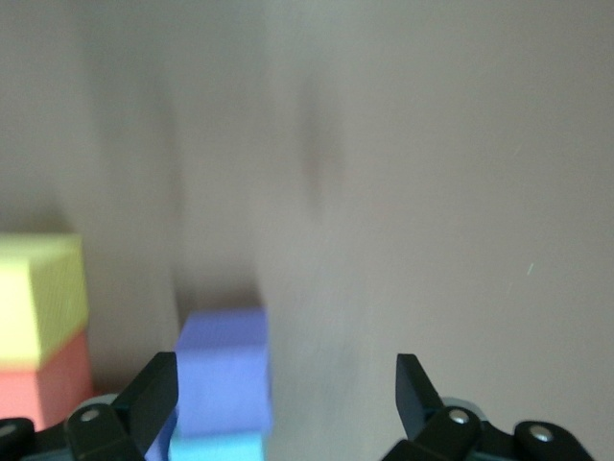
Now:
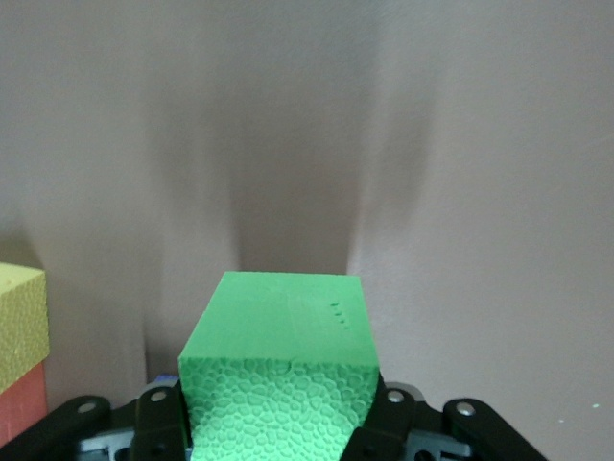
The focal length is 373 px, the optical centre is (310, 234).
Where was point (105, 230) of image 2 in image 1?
[132, 189]
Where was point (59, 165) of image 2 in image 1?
[89, 138]
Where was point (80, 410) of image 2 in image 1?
on the gripper
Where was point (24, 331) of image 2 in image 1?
[69, 288]
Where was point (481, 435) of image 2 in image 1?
on the gripper
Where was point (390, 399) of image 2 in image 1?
on the gripper
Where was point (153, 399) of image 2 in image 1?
on the gripper
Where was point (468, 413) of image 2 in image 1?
on the gripper
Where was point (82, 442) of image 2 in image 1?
on the gripper
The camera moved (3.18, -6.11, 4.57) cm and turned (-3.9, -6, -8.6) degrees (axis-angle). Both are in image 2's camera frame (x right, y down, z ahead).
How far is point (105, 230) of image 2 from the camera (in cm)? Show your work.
Same point in image 1: (132, 189)
Lens distortion: small
Without the rotation = (132, 189) rotated by (3.9, 6, 8.6) degrees = (186, 143)
Shift in y = 143 - 230 = -87 px
Pixels from centre = 143 - 234 = -91 px
Depth = (focal length * move down - pixels from centre * move ahead) / shift = (373 * (-6.11) - (-91) * 4.57) / (-87) = (-2279.03 - (-415.87)) / (-87) = -1863.16 / (-87) = 21.4 cm
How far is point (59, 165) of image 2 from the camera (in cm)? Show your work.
Same point in image 1: (89, 138)
Lens distortion: small
Without the rotation = (89, 138) rotated by (3.9, 6, 8.6) degrees = (152, 88)
Shift in x = 152 - 59 = 93 px
Pixels from centre = 152 - 310 = -158 px
Depth = (focal length * move right - pixels from centre * move ahead) / shift = (373 * 3.18 - (-158) * 4.57) / 93 = (1186.14 - (-722.06)) / 93 = 1908.2 / 93 = 20.5 cm
